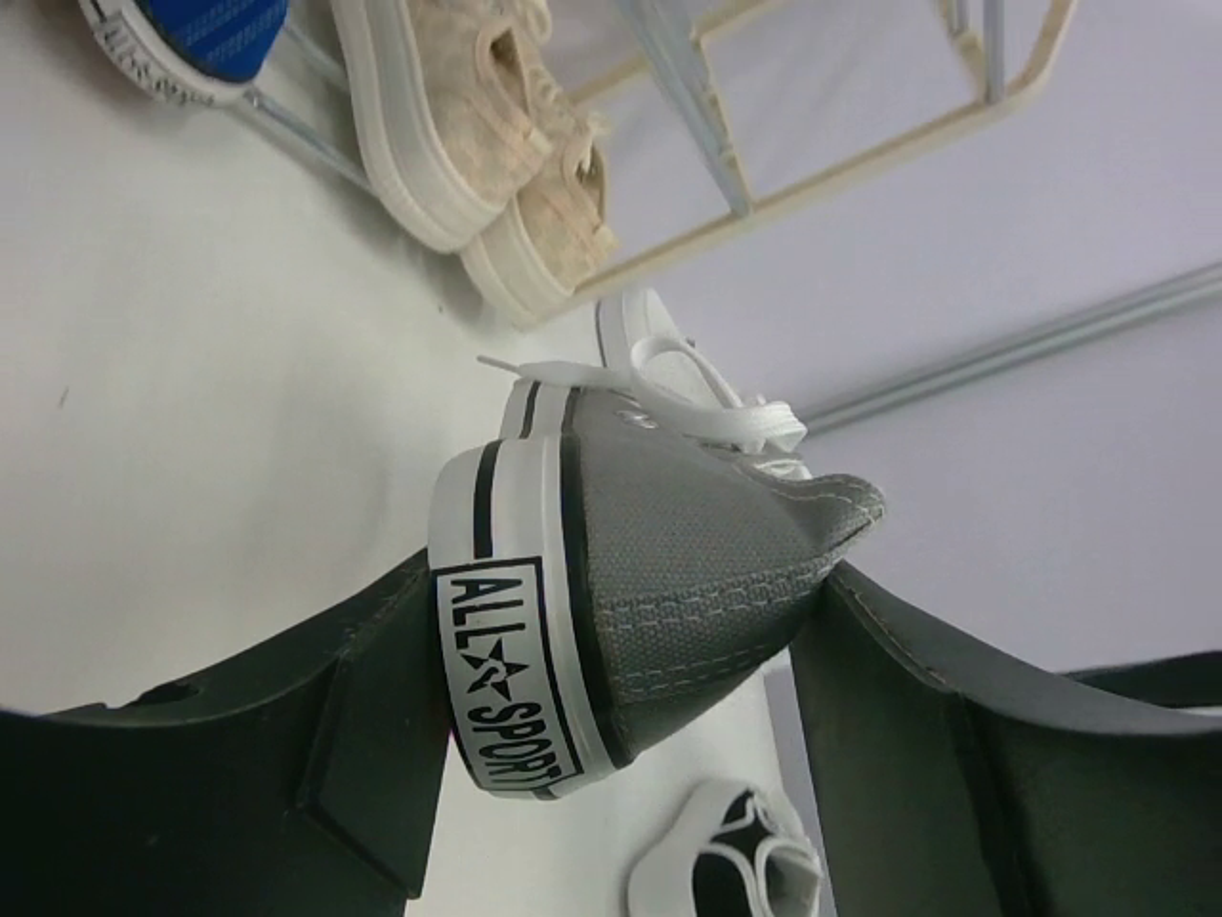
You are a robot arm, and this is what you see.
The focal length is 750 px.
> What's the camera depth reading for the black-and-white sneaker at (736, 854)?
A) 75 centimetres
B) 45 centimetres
B
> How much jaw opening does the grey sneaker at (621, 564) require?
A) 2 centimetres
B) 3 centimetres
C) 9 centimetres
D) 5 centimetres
D
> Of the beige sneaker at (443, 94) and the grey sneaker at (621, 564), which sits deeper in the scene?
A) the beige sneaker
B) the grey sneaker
A
